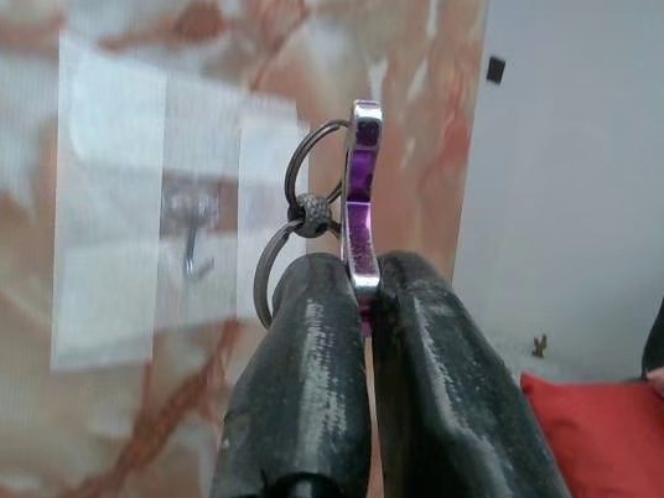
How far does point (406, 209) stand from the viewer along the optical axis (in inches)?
10.45

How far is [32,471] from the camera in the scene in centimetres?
16.0

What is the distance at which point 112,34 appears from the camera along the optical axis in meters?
0.152

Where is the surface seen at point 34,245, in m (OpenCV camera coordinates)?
(-0.089, -0.001, 0.147)

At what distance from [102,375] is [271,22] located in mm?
144

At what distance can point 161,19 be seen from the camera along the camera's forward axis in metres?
0.163

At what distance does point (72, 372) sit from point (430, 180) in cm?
19.4

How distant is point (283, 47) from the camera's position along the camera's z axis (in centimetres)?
19.7

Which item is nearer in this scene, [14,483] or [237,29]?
[14,483]

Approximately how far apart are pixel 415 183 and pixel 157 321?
0.493ft

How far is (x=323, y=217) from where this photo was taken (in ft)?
0.470

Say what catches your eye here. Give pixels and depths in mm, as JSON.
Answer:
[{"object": "purple metal key fob", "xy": [362, 197], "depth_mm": 107}, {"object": "red cushion", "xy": [595, 428], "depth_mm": 846}, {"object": "taped hook", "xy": [192, 228], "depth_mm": 182}]

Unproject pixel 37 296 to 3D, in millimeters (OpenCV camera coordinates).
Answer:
(-90, 14, 150)

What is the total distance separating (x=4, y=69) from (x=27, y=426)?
4.25 inches

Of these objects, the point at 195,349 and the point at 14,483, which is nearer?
the point at 14,483

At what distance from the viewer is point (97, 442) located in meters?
0.173

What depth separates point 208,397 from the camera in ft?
0.660

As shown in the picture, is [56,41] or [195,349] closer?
[56,41]
